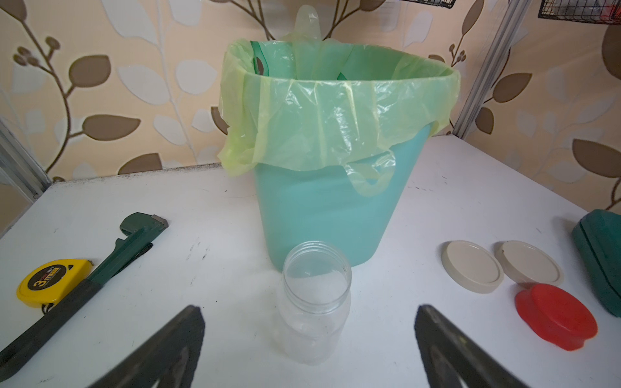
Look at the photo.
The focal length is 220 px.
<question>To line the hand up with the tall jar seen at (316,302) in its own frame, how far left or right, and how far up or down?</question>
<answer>right: 0.6cm / down: 6.8cm</answer>
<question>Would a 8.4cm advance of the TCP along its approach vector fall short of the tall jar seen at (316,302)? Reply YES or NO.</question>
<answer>NO</answer>
